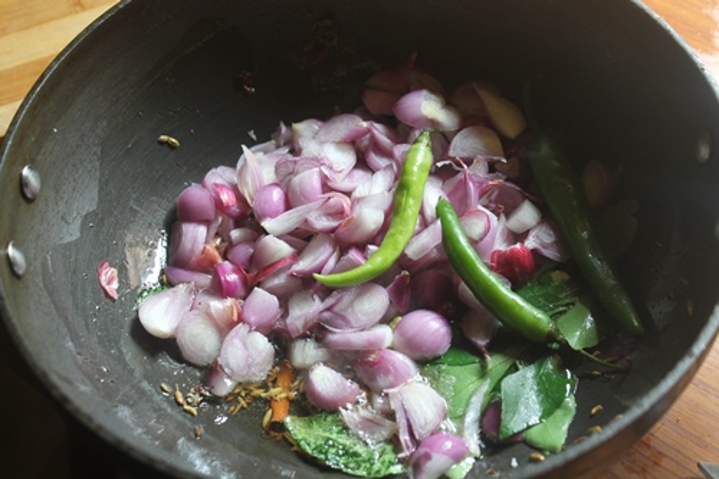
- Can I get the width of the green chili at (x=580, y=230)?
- 0.5 inches
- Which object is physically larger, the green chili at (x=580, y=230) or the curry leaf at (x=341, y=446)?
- the green chili
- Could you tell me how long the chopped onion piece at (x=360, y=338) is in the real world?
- 0.9 inches
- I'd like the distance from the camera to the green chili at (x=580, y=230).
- 15.9 inches
